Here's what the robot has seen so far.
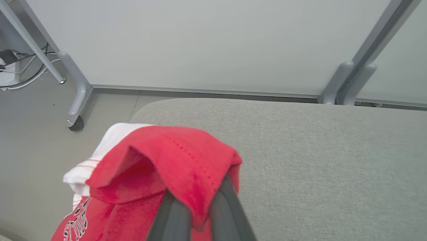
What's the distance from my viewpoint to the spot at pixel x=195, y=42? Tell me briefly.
The spot at pixel x=195, y=42 sits about 65.1 centimeters away.
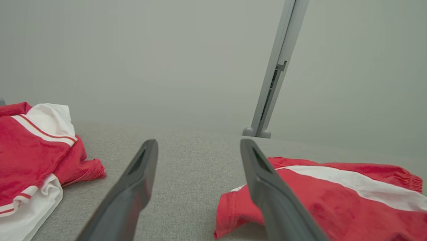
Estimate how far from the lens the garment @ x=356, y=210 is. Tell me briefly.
Estimated at 25.6 centimeters.
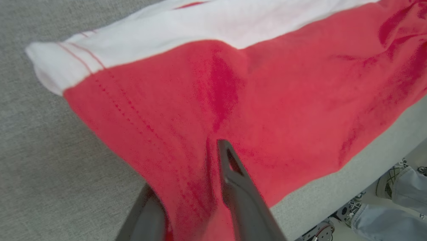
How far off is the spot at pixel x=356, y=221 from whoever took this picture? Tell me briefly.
The spot at pixel x=356, y=221 sits about 61.3 centimeters away.
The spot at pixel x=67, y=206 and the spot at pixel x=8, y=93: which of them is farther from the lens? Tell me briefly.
The spot at pixel x=67, y=206.
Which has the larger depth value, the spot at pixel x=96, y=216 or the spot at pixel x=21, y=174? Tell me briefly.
The spot at pixel x=96, y=216 sits farther back.
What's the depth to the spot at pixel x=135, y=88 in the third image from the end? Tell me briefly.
85.2 centimeters.
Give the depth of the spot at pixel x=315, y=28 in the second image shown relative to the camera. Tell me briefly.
Looks like 69.5 centimeters.
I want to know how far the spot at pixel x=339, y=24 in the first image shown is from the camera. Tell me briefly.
Looks like 57.0 centimeters.
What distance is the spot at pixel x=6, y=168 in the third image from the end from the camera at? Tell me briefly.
I'd say 74.6 centimeters.
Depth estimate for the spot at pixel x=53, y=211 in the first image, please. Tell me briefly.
Looks like 66.5 centimeters.
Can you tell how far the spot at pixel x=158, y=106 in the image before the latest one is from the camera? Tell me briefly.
It's about 77.1 centimeters away.
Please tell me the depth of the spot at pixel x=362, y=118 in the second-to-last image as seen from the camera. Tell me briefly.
Maybe 84.4 centimeters.
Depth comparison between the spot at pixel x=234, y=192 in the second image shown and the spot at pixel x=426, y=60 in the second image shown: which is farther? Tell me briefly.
The spot at pixel x=426, y=60 in the second image shown is more distant.
